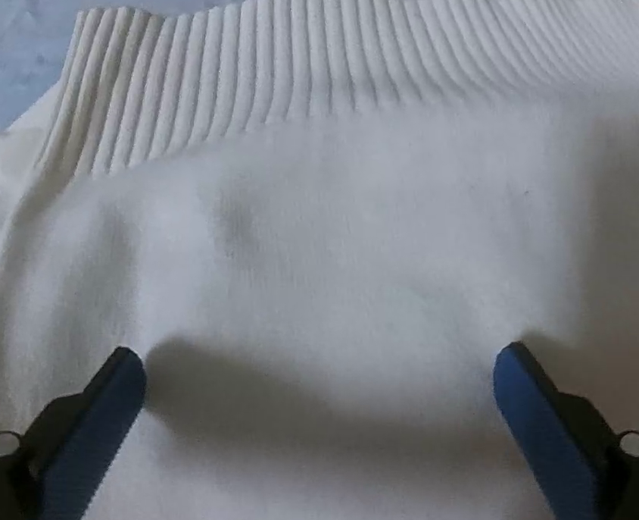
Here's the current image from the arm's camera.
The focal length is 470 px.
Out of pixel (519, 420) and pixel (501, 227), the one further from the camera is pixel (501, 227).
Comparing the white knit sweater at pixel (392, 234) with pixel (584, 477), the nearer to the camera is pixel (584, 477).
Depth-wise, of pixel (265, 75) and pixel (154, 343), the nearer is pixel (154, 343).
The distance between the lens and pixel (553, 393) is 3.4 in.
In the real scene, pixel (519, 420) and the white knit sweater at pixel (392, 234) are separated by 2.5 in, point to point.
Measured point to point, pixel (154, 343) and pixel (584, 477) are 4.2 in apart.
